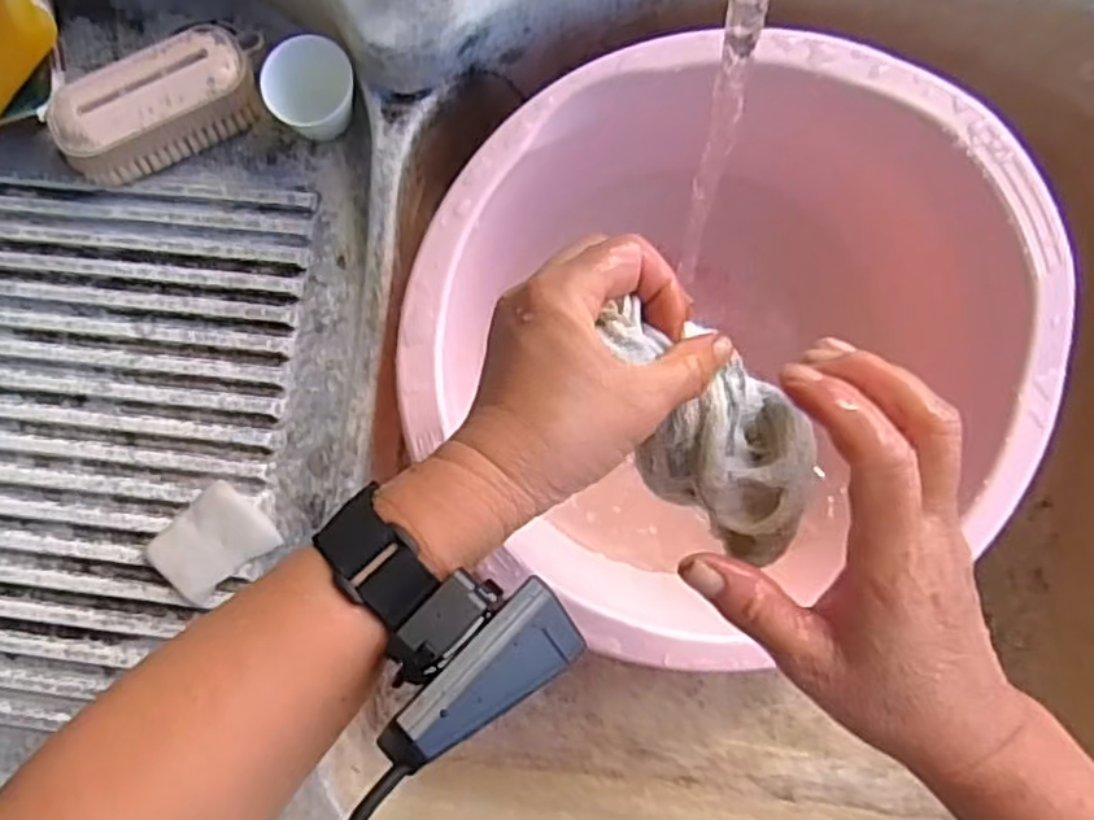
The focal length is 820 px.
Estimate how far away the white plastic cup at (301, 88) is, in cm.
48.7
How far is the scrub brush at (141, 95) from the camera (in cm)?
49.1
